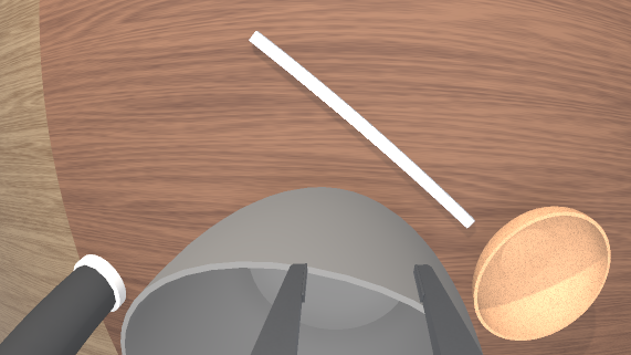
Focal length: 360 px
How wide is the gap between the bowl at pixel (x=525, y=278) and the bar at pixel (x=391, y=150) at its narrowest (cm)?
2.5

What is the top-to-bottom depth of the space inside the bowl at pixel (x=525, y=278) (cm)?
5.5

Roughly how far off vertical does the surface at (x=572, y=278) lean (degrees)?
42

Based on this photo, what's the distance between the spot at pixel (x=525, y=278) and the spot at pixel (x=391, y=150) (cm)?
21.7

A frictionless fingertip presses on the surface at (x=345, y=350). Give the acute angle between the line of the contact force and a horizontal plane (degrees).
20

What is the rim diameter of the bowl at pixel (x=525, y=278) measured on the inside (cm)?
14.7

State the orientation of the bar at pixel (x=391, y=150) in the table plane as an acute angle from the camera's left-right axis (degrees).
39

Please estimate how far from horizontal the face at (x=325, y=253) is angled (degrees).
89

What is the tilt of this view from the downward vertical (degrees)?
21

